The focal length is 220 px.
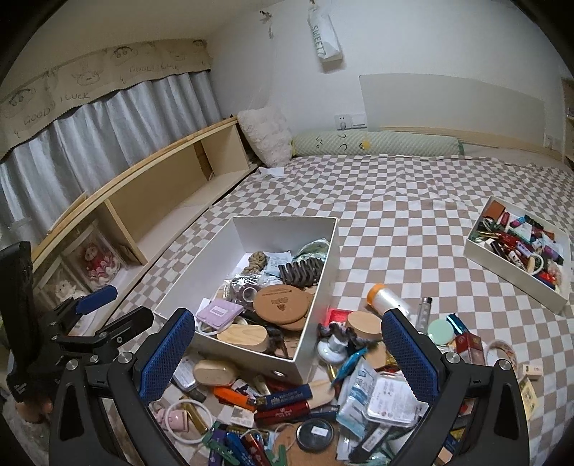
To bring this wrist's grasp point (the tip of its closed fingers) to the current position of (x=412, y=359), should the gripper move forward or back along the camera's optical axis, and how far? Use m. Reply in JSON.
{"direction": "back", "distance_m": 0.057}

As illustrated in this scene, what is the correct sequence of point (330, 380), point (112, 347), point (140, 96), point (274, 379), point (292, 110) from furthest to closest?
point (292, 110) → point (140, 96) → point (274, 379) → point (330, 380) → point (112, 347)

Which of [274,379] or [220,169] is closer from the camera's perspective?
[274,379]

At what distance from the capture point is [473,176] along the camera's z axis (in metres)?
0.616

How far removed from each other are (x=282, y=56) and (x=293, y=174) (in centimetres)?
72.4

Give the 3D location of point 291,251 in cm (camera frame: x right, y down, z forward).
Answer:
(0.5, 1.3, 54.5)

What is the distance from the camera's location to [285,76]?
969mm

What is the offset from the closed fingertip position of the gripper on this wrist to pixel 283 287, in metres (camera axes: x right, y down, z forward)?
(-0.011, 0.041, 0.285)

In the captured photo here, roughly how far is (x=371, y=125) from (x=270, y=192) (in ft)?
2.275

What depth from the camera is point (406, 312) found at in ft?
1.015

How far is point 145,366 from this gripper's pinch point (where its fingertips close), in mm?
88

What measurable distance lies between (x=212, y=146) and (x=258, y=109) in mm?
312

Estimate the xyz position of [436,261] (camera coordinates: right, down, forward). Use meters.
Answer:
(0.324, 0.034, 0.411)

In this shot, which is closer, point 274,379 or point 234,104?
point 274,379

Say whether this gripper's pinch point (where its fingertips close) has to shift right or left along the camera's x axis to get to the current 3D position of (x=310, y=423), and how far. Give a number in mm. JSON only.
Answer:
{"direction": "right", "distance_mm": 26}

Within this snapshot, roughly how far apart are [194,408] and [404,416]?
1.048ft

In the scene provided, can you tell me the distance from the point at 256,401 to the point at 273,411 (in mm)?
30

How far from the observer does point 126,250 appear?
0.583 meters

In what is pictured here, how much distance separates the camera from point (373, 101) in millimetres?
906

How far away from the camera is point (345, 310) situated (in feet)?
1.294

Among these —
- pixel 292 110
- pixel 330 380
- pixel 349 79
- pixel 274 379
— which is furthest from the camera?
pixel 292 110

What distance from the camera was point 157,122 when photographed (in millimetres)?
825

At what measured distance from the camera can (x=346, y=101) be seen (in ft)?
3.161

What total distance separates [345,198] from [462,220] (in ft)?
1.281

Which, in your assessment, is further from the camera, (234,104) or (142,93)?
(234,104)

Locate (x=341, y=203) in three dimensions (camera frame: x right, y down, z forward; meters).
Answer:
(0.164, -0.134, 0.677)

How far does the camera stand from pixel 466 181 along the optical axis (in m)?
0.607
